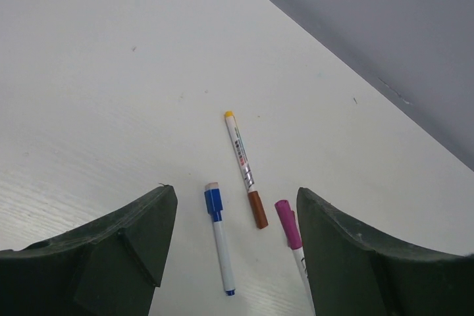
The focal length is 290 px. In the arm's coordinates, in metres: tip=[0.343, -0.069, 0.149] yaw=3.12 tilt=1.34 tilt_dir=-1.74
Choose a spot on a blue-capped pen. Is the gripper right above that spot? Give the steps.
Blue-capped pen: at (214, 203)
Where the gripper would land: (161, 232)
Offset right in the picture ≈ 0.045 m
Offset up in the picture ≈ 0.031 m
Picture right, in the arm's axes = (cos(yaw), sin(yaw)) = (cos(3.12), sin(3.12)) = (-1.000, 0.022)
Picture up, in the arm's axes = (-sin(yaw), cos(yaw)) = (-0.022, -1.000)
Move = offset right * picture right + offset up * picture up = 0.045 * (-1.000, 0.022) + 0.031 * (-0.022, -1.000) = (-0.046, -0.030) m
Target = tip + move = (0.343, -0.069) + (-0.046, -0.030) = (0.297, -0.099) m
Length of the move = sqrt((-0.046)^2 + (-0.030)^2) = 0.055 m
Lined up (within 0.02 m)? 0.055 >= 0.02, so no
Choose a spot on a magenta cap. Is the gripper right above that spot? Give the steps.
Magenta cap: at (282, 205)
Where the gripper would land: (161, 232)
Offset right in the picture ≈ 0.136 m
Offset up in the picture ≈ 0.043 m
Picture right, in the arm's axes = (cos(yaw), sin(yaw)) = (cos(3.12), sin(3.12)) = (-1.000, 0.022)
Picture up, in the arm's axes = (-sin(yaw), cos(yaw)) = (-0.022, -1.000)
Move = offset right * picture right + offset up * picture up = 0.136 * (-1.000, 0.022) + 0.043 * (-0.022, -1.000) = (-0.137, -0.040) m
Target = tip + move = (0.343, -0.069) + (-0.137, -0.040) = (0.206, -0.109) m
Length of the move = sqrt((-0.137)^2 + (-0.040)^2) = 0.143 m
Lined up (within 0.02 m)? 0.143 >= 0.02, so no
